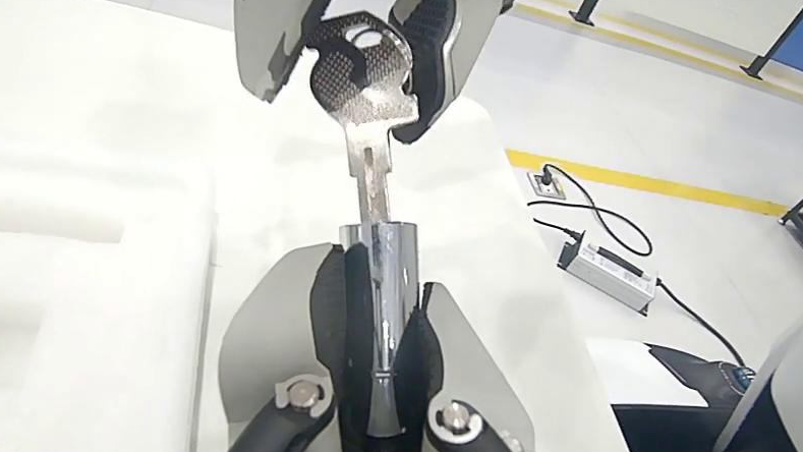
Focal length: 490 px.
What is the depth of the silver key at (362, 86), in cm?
10.8
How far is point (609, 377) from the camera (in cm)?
72.2
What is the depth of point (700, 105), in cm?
265.5
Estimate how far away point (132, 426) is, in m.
0.228
